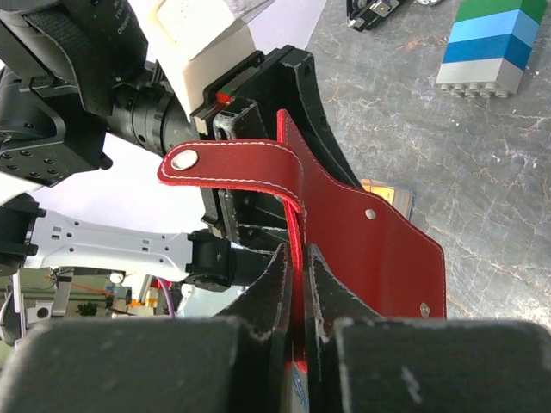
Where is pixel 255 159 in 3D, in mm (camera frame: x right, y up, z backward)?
(-7, 16, -126)

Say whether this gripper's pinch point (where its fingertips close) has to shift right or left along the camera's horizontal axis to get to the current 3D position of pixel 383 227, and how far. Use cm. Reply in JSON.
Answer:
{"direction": "right", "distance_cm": 4.7}

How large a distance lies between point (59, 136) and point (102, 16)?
0.089 metres

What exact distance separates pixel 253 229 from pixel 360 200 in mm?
79

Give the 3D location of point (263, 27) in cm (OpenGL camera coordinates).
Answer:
(-2.0, 32.7, -68.0)

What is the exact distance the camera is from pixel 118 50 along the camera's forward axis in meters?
0.205

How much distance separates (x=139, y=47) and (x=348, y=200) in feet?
0.477

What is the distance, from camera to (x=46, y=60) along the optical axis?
0.206 metres

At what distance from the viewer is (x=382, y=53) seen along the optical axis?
46.8cm

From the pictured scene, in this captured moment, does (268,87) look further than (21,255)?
No

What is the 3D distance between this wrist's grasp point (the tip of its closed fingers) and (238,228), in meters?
0.085

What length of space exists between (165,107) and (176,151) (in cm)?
10.4

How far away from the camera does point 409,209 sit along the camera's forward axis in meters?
0.380

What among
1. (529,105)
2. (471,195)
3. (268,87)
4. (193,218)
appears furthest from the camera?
(193,218)

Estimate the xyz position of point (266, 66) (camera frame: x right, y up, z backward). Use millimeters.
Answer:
(-4, 73, -195)

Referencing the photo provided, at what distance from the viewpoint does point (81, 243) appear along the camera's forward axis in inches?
18.90

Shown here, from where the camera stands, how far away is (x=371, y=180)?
0.416 m

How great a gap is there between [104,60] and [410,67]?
1.108 feet

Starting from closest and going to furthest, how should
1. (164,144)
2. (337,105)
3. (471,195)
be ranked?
1. (164,144)
2. (471,195)
3. (337,105)

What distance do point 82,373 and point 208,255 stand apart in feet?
1.781

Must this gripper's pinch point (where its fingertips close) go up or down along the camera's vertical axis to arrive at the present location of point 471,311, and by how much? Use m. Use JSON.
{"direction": "down", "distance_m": 0.072}

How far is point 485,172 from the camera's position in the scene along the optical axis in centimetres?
31.4

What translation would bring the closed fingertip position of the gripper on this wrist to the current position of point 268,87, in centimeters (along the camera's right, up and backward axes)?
(-1.4, 8.1, -5.0)

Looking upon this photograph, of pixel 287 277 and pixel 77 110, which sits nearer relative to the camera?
pixel 287 277

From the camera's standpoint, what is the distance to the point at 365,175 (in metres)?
0.458

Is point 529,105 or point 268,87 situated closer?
point 268,87

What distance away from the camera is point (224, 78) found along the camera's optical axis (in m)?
0.188
